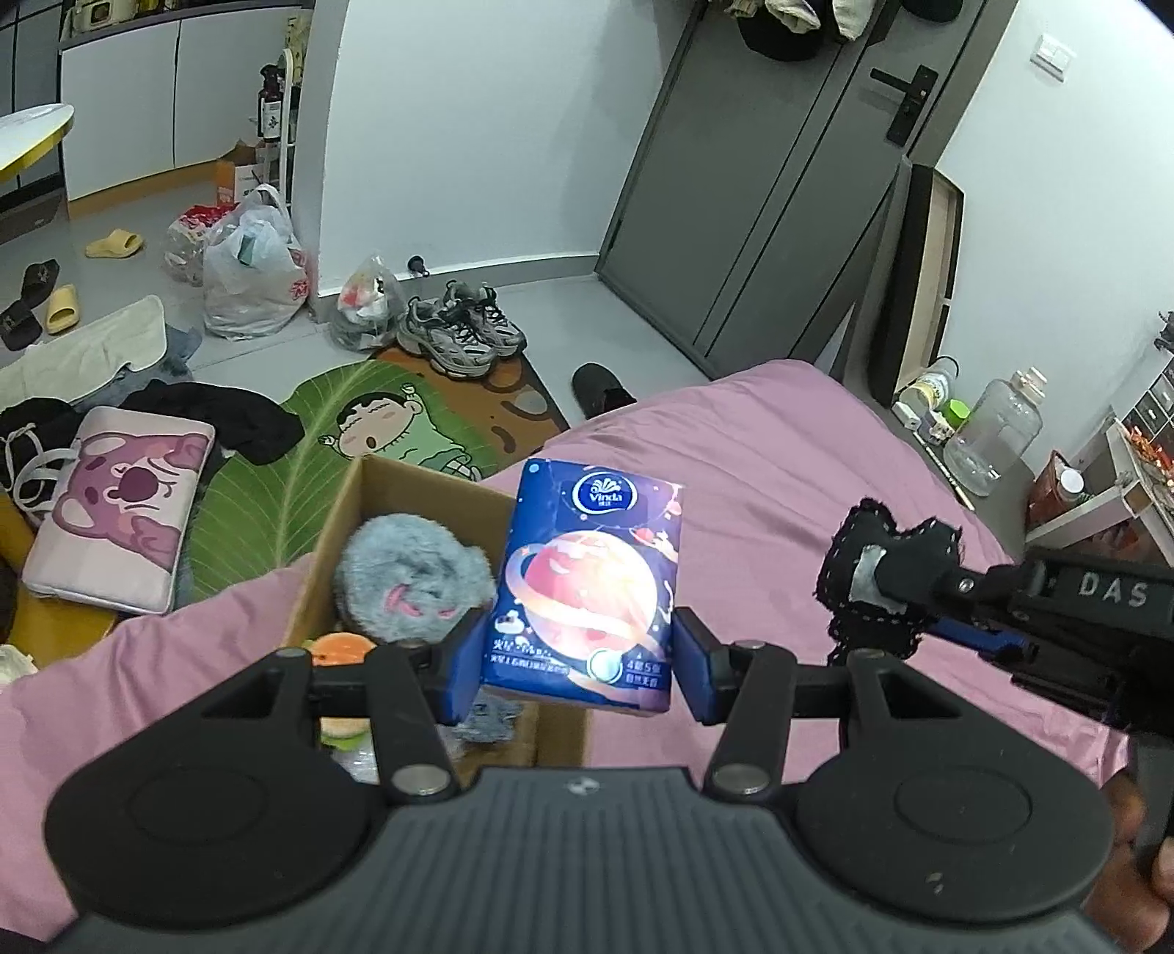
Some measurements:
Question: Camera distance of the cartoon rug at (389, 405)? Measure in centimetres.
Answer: approx. 105.4 cm

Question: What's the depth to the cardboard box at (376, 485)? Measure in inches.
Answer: approx. 12.0 in

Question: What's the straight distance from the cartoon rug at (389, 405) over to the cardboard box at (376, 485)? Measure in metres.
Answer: approx. 0.813 m

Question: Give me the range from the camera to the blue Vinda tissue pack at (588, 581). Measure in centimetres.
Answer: approx. 13.3 cm

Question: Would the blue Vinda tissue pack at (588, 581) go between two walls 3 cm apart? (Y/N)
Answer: N

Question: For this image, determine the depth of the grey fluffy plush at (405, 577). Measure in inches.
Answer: approx. 11.1 in

